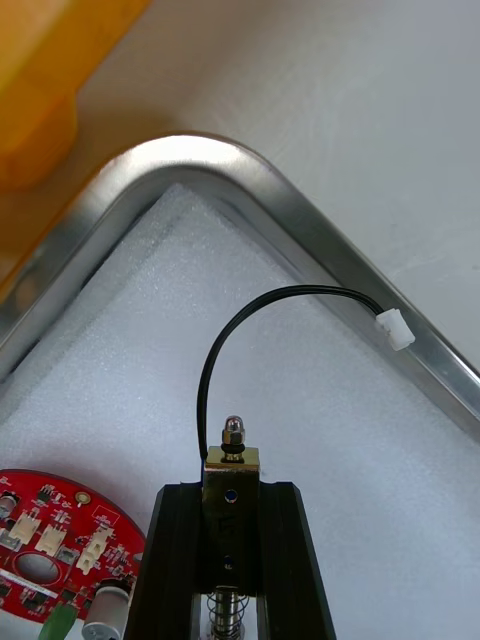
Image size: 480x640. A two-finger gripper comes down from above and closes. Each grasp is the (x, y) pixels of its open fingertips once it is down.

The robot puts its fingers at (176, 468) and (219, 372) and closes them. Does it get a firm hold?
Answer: No

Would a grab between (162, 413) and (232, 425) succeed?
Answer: Yes

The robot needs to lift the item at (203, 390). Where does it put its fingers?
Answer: [[164, 390], [239, 407]]

